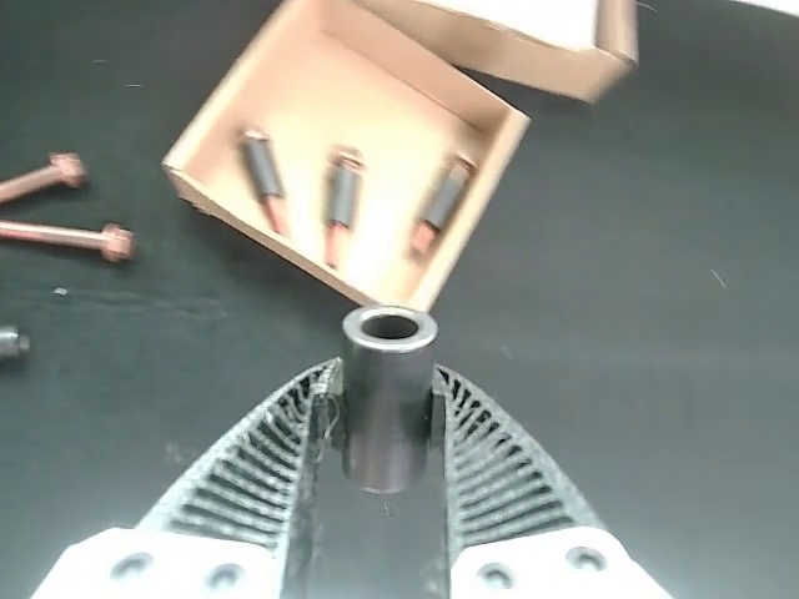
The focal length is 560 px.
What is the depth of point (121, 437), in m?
0.31
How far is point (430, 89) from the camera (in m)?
0.37
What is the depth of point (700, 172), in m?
0.44
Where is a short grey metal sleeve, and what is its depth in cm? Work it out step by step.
Position in the image: (256, 150)
Edge pixels: (252, 138), (271, 196)
Span in pixels = sqrt((271 - 252)^2 + (196 - 138)^2) = 61 px
True span ≈ 3.6 cm
Depth = focal length * true span / span in pixels = 560 * 3.6 / 61 = 33.0 cm
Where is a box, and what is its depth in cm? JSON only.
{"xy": [328, 75], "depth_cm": 37.4}
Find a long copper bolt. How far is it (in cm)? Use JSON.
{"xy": [115, 242], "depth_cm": 31.7}
